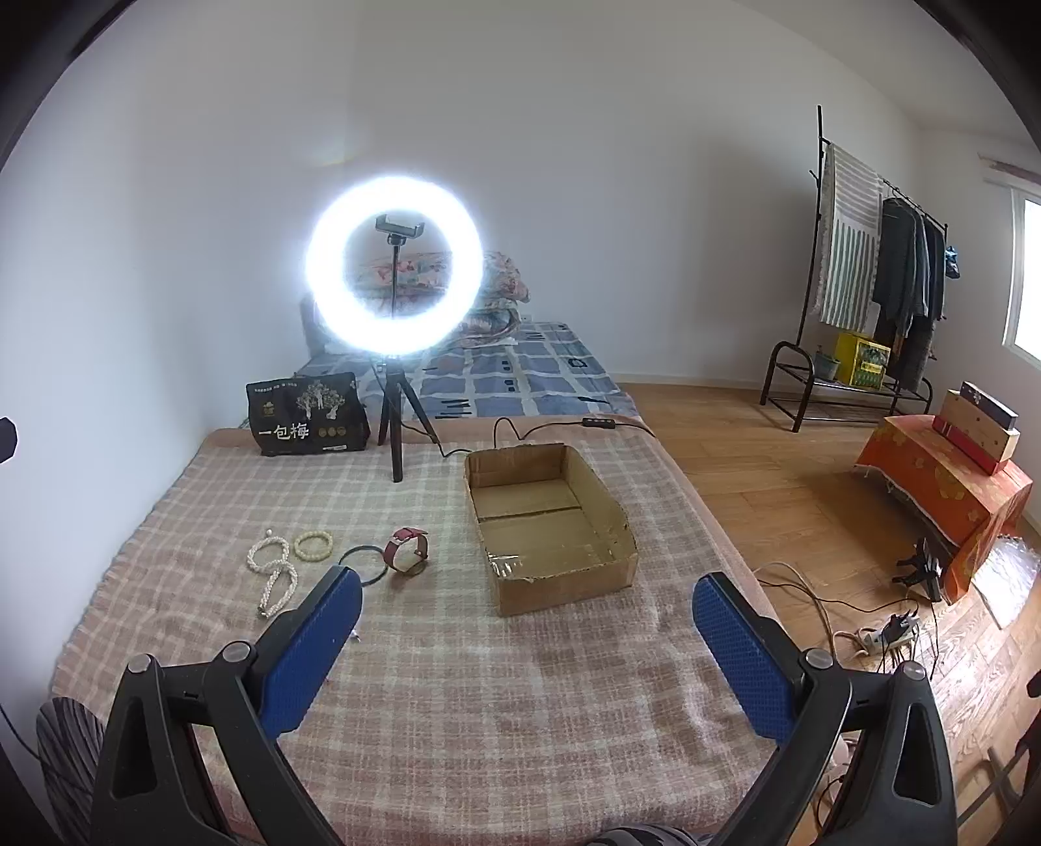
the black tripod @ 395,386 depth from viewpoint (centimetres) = 63.8
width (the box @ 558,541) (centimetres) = 18.8
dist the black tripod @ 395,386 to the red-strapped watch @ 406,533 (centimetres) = 28.3
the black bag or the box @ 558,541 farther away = black bag
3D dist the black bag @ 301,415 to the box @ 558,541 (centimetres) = 52.0
